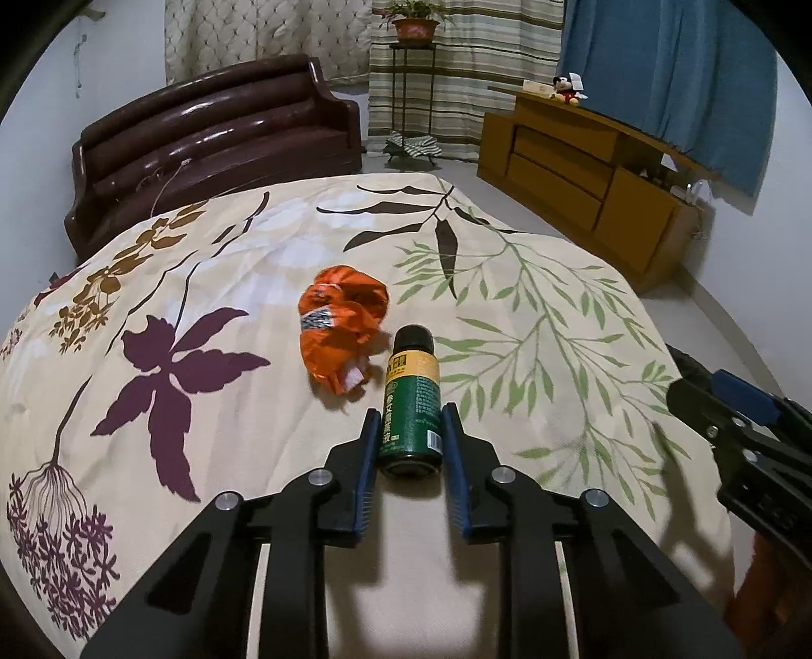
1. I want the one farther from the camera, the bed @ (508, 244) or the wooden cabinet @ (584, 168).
The wooden cabinet is more distant.
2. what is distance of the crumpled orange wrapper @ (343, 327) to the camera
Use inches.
Roughly 5.0 inches from the viewpoint.
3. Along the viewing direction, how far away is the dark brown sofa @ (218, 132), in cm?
139.1 centimetres or so.
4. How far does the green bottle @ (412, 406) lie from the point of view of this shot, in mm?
The camera is 113 millimetres from the green bottle @ (412, 406).
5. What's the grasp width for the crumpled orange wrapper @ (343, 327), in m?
Around 0.034 metres across.
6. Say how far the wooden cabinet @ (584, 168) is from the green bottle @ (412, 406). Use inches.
I get 60.4 inches.
